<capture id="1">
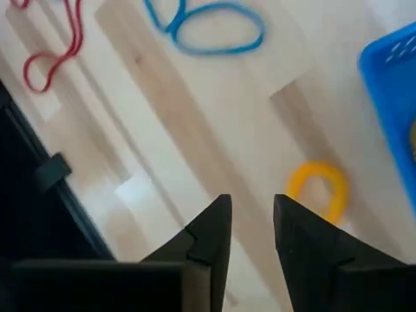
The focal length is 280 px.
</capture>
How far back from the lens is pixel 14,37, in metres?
0.301 meters
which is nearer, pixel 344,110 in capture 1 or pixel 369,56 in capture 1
Pixel 369,56 in capture 1
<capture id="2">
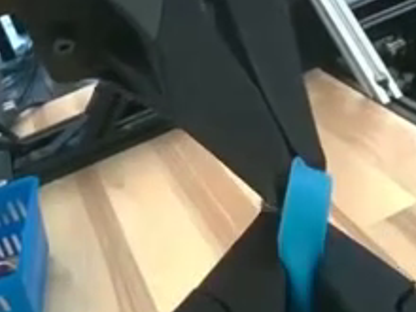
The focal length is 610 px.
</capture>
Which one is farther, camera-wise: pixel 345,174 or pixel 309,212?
Pixel 345,174
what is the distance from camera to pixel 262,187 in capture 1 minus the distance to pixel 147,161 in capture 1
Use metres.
-0.039 meters
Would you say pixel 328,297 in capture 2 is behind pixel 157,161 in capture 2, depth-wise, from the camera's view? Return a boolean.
False
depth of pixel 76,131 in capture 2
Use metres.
0.559 meters
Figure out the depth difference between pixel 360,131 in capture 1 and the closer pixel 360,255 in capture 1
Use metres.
0.133 meters
